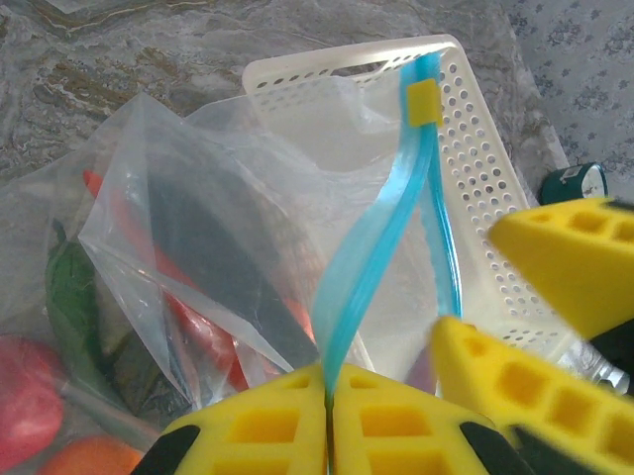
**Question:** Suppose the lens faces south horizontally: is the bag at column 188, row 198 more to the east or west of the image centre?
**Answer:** east

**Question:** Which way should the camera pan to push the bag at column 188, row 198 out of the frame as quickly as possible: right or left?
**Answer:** right

